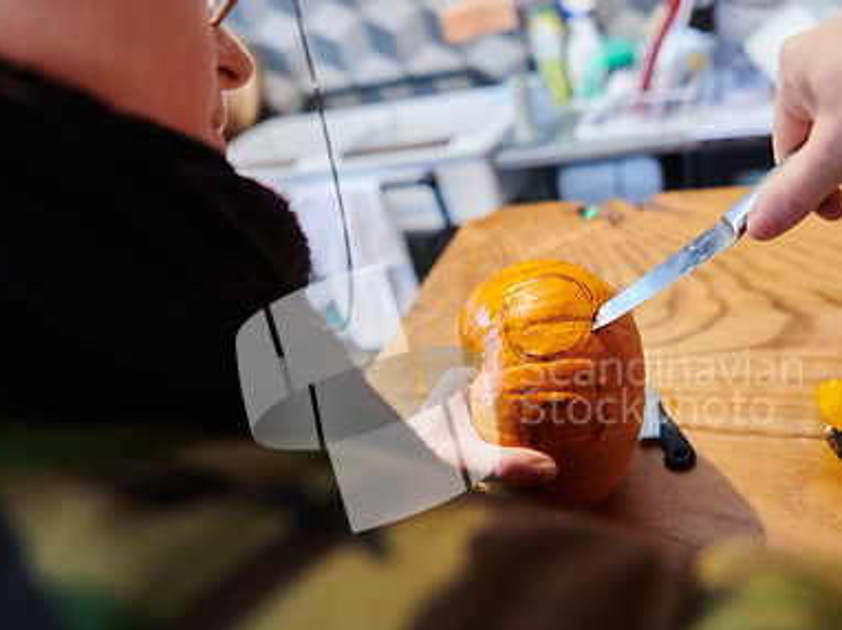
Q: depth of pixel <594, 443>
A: Roughly 0.451 meters
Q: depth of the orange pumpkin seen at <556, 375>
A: Roughly 0.441 meters
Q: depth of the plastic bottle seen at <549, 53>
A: Roughly 1.326 meters
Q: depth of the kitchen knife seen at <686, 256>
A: Roughly 0.382 meters
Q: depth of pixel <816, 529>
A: Roughly 0.459 meters
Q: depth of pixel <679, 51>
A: Roughly 1.248 meters
